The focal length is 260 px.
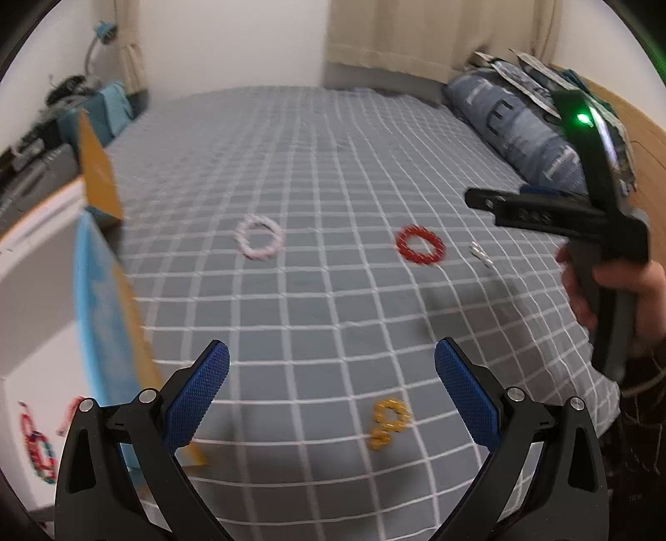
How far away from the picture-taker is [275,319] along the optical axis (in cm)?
24.7

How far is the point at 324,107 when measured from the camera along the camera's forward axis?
79.5 centimetres

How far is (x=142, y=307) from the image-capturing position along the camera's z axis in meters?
0.231

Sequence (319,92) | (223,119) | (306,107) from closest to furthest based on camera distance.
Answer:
1. (223,119)
2. (306,107)
3. (319,92)

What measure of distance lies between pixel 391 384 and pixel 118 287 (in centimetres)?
28.1

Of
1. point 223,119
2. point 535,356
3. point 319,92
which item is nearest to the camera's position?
point 535,356

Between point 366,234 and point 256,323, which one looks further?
point 366,234

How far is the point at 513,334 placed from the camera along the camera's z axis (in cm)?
25.1

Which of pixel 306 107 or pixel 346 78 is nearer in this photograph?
pixel 306 107

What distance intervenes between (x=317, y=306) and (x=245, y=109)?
830 mm

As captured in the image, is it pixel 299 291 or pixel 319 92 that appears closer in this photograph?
pixel 299 291

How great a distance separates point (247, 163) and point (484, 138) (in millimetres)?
940

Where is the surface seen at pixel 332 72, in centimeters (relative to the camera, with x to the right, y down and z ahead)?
(0.4, -87.8, 86.6)

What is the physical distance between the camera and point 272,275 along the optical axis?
0.929 ft

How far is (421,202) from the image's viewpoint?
1.416 ft

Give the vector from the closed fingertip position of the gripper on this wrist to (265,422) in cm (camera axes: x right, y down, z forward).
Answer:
(-5.4, 8.7, 5.0)

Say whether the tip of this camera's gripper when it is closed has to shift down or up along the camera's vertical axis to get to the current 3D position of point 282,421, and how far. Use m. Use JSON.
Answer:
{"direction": "down", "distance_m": 0.087}

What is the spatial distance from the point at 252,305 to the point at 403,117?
910mm

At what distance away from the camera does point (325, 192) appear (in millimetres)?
421

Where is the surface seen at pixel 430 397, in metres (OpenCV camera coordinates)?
(0.092, 0.115, 0.205)

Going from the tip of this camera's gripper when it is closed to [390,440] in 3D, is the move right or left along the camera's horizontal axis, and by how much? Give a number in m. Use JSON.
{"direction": "right", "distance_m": 0.050}

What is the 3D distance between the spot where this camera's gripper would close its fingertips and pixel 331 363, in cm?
10.4

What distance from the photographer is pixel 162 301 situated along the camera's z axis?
0.240 metres

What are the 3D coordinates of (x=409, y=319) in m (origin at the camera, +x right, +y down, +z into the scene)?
(0.083, 0.049, 0.260)

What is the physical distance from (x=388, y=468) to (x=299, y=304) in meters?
0.181

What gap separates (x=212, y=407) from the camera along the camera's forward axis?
0.590 feet

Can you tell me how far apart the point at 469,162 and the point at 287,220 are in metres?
0.620
